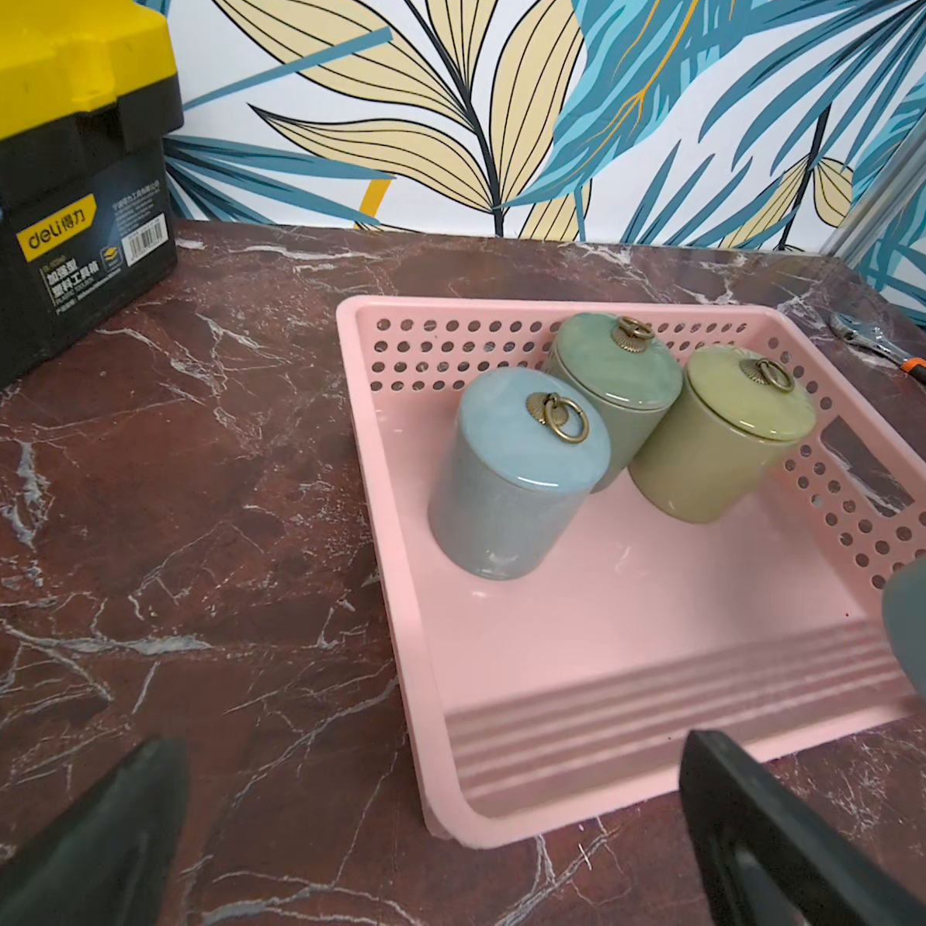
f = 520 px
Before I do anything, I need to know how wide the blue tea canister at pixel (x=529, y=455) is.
7cm
